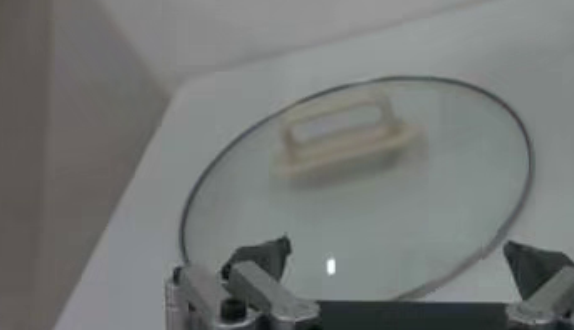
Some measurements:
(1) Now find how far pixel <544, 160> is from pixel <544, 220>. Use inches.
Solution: Straight line: 2.4 in.
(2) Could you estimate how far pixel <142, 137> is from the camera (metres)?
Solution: That's 0.781 m.
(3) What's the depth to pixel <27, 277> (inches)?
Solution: Depth: 37.7 in.
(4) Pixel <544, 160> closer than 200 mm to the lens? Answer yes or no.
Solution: no
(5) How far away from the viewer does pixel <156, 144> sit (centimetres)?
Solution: It's 59.8 cm away.
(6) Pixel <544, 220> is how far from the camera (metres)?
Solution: 0.336 m.
